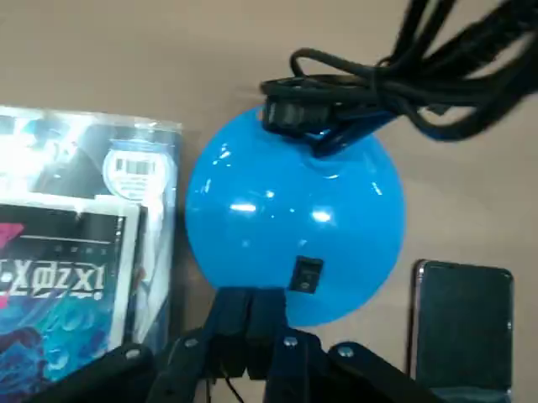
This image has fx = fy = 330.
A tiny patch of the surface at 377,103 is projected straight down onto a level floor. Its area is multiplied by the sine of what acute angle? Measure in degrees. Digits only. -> 17
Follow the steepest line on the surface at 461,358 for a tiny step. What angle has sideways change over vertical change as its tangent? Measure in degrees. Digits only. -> 88
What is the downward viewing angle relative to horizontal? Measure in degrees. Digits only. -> 78
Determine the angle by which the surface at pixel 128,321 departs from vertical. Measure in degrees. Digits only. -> 74
